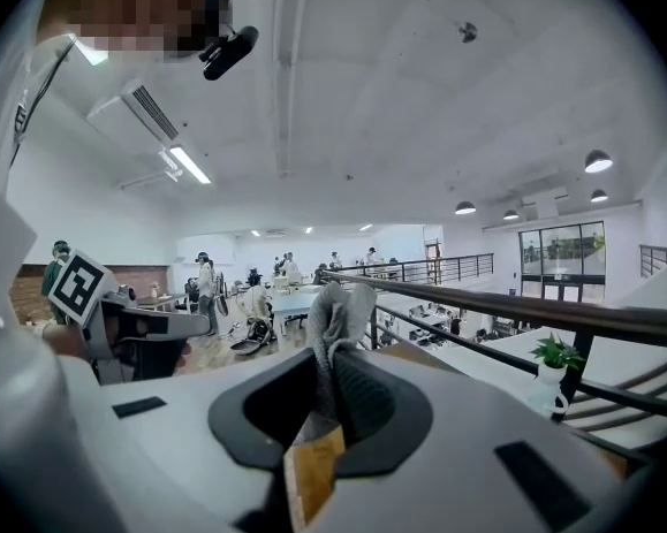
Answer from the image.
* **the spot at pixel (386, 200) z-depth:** 13.0 feet
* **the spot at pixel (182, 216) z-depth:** 10.6 feet
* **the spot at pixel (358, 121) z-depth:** 7.8 feet
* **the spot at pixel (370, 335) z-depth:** 5.3 feet
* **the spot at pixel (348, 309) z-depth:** 0.4 feet
